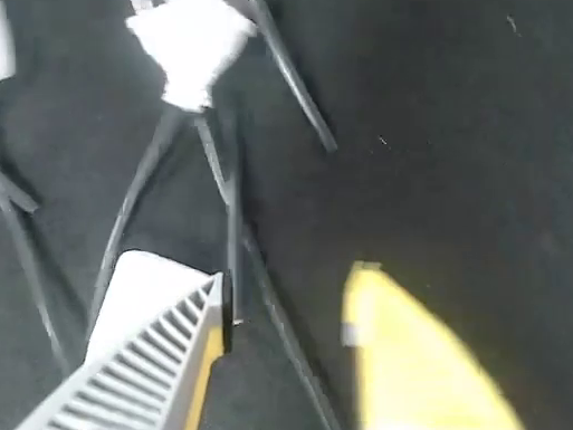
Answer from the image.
[request] Give me the range from the camera to the plug near (188, 32). Answer in a sentence.
[reply] The z-distance from the camera to the plug near (188, 32) is 19.1 centimeters.
[request] What is the distance between the camera and pixel (480, 229)? Answer in a sentence.
[reply] The depth at pixel (480, 229) is 19.3 centimeters.
[request] Tell me the distance from the viewpoint to pixel (34, 32). Answer in a sentence.
[reply] The camera is separated from pixel (34, 32) by 20.1 centimeters.
[request] I need the actual distance from pixel (446, 351) to the plug near (188, 32), not the on-screen one. Answer in a sentence.
[reply] distance from pixel (446, 351) to the plug near (188, 32) is roughly 14.7 centimeters
[request] Estimate the camera's range to pixel (269, 323). Answer in a sentence.
[reply] Seen from the camera, pixel (269, 323) lies at a depth of 18.8 centimeters.
[request] What's the camera depth reading for pixel (340, 161)? Answer in a sentence.
[reply] The depth at pixel (340, 161) is 19.6 centimeters.
[request] Which is farther out, pixel (446, 351) or pixel (40, 164)? Answer in a sentence.
[reply] Of pixel (446, 351) and pixel (40, 164), the camera is farther from pixel (40, 164).
[request] What's the distance to pixel (172, 51) from the camera position? Answer in a sentence.
[reply] The depth of pixel (172, 51) is 19.1 centimeters.
